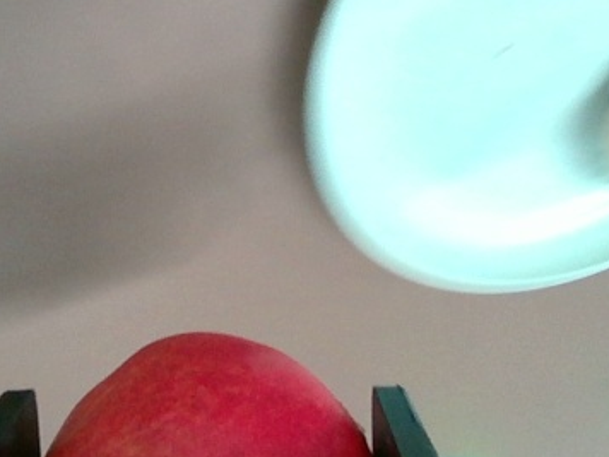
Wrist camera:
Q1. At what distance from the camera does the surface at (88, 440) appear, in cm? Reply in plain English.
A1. In this image, the depth of the surface at (88, 440) is roughly 12.6 centimeters.

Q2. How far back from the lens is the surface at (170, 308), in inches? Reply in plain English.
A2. The surface at (170, 308) appears at a camera distance of 12.6 inches.

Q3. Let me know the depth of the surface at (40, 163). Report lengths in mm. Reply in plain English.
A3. The surface at (40, 163) sits 256 millimeters from the camera.

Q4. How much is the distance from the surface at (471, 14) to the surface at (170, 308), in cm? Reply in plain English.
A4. Straight-line distance, the surface at (471, 14) to the surface at (170, 308): 18.9 centimeters.

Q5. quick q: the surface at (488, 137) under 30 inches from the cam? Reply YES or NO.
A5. YES

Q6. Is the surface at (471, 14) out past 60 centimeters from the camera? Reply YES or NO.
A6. NO

